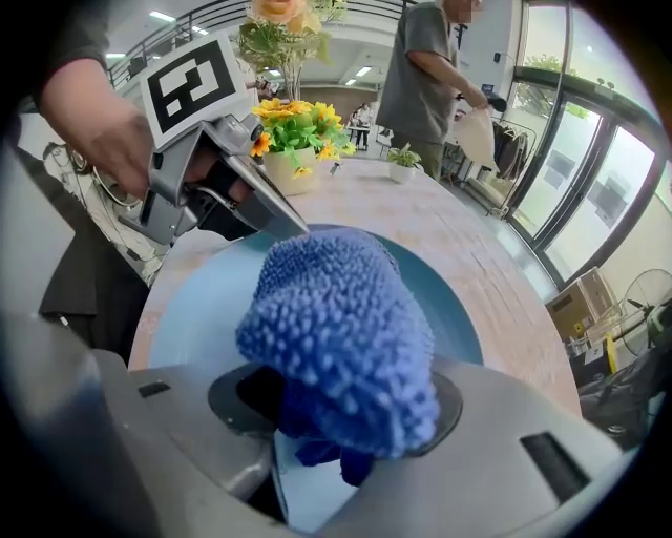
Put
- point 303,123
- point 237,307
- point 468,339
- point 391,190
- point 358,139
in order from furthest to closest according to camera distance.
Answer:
point 358,139 > point 391,190 > point 303,123 > point 237,307 > point 468,339

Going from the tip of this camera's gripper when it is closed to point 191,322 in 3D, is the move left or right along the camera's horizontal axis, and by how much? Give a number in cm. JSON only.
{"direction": "left", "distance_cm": 12.6}

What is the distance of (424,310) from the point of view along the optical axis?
0.13 m

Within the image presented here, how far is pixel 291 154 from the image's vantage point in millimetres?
200

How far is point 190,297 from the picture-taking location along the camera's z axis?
12.3 centimetres

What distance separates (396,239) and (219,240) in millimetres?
244

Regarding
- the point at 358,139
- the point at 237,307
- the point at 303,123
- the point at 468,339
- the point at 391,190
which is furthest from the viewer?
the point at 358,139

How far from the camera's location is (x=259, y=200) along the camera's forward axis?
0.374 feet

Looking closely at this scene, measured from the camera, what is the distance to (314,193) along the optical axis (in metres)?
0.28

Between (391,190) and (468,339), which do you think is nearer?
(468,339)

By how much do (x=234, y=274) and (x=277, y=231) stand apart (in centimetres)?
6.5

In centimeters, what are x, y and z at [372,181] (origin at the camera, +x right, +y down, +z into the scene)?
(8.5, -19.3, 33.4)

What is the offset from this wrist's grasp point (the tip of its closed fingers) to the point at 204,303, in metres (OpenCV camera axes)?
(-0.118, -0.017, 0.018)

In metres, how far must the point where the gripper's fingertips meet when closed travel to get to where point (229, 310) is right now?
0.09

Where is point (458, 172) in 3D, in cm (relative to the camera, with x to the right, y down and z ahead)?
(252.4, -189.8, 250.0)

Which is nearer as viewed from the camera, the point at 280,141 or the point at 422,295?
the point at 422,295

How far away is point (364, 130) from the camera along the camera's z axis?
412.1cm

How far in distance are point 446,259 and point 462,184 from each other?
3689mm

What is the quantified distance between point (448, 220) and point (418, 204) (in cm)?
6.7

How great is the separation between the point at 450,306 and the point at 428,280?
0.03 meters

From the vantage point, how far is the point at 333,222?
0.23 metres

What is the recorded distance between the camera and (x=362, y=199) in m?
0.28

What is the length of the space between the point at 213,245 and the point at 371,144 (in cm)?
692.5

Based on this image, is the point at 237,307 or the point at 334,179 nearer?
the point at 237,307

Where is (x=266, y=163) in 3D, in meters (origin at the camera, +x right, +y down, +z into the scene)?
(-0.121, -0.179, 0.238)

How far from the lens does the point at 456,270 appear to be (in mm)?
183
